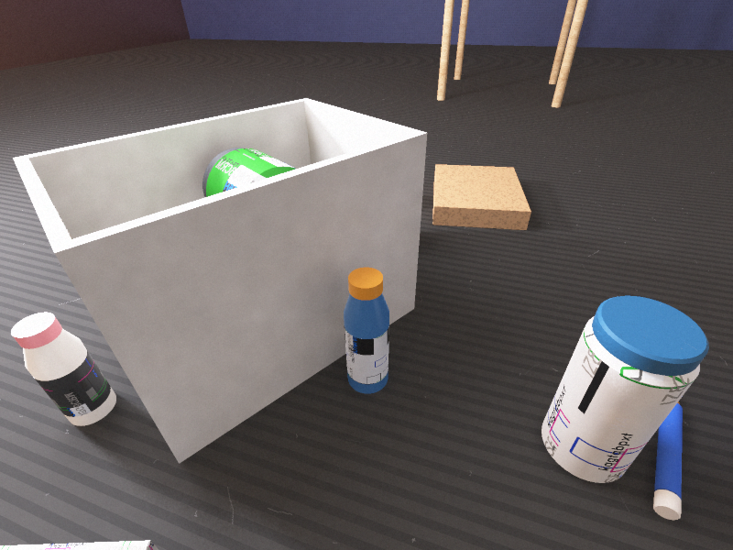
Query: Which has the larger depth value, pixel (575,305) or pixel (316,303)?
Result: That would be pixel (575,305).
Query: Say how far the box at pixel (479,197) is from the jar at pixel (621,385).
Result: Estimated: 46.5 centimetres.
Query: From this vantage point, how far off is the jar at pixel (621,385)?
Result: Estimated at 25.4 centimetres.
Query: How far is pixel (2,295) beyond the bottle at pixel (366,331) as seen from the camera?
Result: Around 19.1 centimetres deeper.
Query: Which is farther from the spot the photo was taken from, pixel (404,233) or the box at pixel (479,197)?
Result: The box at pixel (479,197) is the farther one.
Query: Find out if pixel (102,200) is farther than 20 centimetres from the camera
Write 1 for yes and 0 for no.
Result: 1
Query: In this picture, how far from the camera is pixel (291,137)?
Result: Close to 48.8 centimetres.
